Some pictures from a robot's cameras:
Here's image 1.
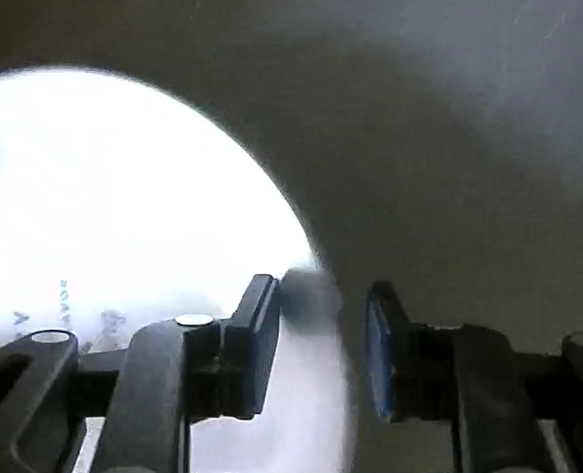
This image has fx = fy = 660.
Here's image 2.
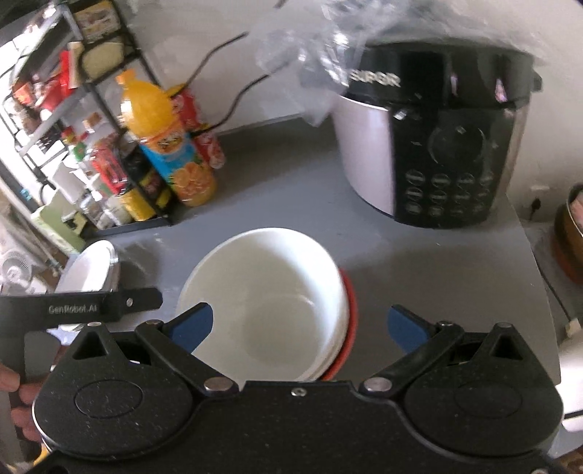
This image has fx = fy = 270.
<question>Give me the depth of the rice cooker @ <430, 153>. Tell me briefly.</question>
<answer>Roughly 21.7 centimetres from the viewpoint.</answer>
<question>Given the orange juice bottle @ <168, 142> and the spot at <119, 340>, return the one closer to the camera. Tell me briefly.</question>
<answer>The spot at <119, 340> is the nearer one.</answer>
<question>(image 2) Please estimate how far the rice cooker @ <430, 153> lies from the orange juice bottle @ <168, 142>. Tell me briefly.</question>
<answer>Estimated: 37.9 centimetres.</answer>
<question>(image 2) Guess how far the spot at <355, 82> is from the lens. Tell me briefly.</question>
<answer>19.9 centimetres or so.</answer>
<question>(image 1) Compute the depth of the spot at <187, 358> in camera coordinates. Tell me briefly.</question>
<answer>The spot at <187, 358> sits about 9.5 centimetres away.</answer>
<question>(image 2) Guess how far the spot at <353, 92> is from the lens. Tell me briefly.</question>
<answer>Roughly 21.2 centimetres from the viewpoint.</answer>
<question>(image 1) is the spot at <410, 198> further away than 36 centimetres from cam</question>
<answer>No.</answer>
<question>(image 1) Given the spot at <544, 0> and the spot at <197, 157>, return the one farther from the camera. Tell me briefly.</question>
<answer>I think the spot at <544, 0>.</answer>
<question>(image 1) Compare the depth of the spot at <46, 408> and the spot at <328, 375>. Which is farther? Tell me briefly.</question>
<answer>The spot at <328, 375>, it's more distant.</answer>
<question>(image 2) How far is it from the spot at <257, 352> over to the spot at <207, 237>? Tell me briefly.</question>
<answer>Somewhere around 25.2 centimetres.</answer>
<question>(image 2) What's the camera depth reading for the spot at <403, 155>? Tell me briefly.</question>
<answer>23.6 centimetres from the camera.</answer>
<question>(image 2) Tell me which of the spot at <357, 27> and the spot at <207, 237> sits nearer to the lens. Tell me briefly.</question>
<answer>Pretty sure it's the spot at <357, 27>.</answer>
